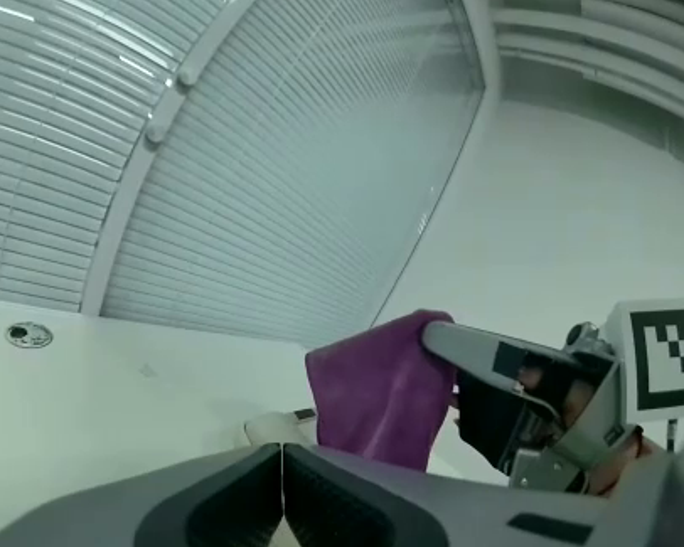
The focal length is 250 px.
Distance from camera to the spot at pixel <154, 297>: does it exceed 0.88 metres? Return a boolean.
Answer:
False
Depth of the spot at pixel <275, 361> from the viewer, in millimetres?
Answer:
588 millimetres.
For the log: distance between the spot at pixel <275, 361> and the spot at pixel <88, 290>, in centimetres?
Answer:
44 centimetres.
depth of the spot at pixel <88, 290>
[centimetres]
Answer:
31 centimetres.
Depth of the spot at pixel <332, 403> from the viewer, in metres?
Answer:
0.20 metres.
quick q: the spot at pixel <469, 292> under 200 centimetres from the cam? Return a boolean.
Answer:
True
